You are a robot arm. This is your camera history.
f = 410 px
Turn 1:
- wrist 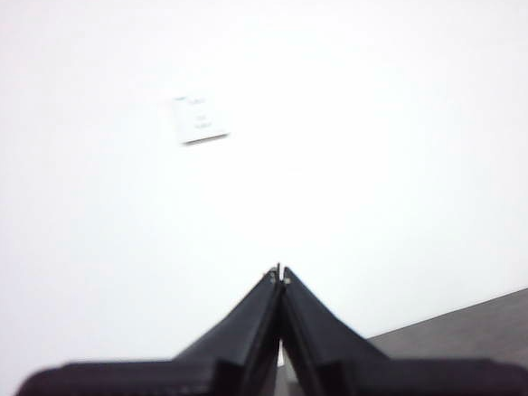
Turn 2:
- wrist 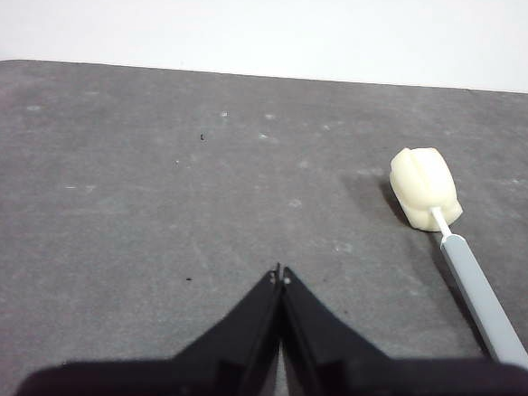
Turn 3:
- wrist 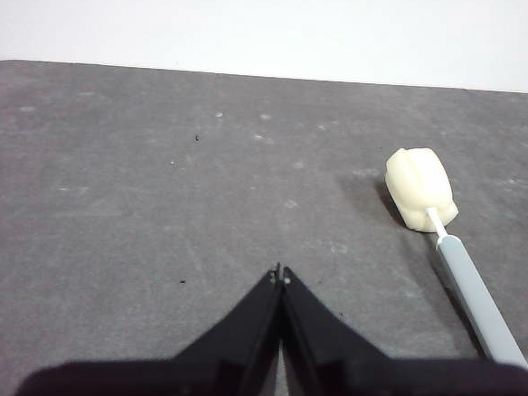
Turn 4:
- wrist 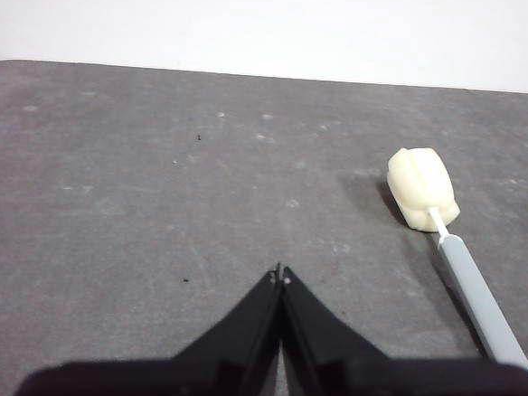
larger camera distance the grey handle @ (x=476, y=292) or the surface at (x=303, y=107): The surface at (x=303, y=107).
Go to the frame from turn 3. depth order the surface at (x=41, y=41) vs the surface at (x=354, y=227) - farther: The surface at (x=41, y=41).
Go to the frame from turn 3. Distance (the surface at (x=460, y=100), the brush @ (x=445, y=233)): 49.1 centimetres.
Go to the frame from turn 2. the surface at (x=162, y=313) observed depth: 26.7 centimetres.
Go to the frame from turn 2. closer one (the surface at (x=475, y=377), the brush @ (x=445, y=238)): The surface at (x=475, y=377).
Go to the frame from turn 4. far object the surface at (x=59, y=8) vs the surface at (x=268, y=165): The surface at (x=59, y=8).
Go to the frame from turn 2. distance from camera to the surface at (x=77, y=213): 34.7 centimetres.
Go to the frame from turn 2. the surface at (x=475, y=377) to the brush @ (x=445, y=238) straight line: 29.9 centimetres.
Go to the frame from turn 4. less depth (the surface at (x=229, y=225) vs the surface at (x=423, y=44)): The surface at (x=229, y=225).
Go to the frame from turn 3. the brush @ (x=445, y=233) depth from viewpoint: 33.2 centimetres.
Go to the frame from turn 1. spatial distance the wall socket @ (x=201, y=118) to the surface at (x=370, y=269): 43.8 centimetres.
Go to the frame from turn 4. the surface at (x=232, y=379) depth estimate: 6.5 centimetres.
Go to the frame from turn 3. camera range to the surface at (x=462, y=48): 73.0 centimetres.
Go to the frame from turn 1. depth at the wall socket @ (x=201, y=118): 76.3 centimetres.
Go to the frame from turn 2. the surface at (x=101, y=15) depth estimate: 64.5 centimetres.
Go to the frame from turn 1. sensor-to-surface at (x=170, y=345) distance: 75.7 centimetres.
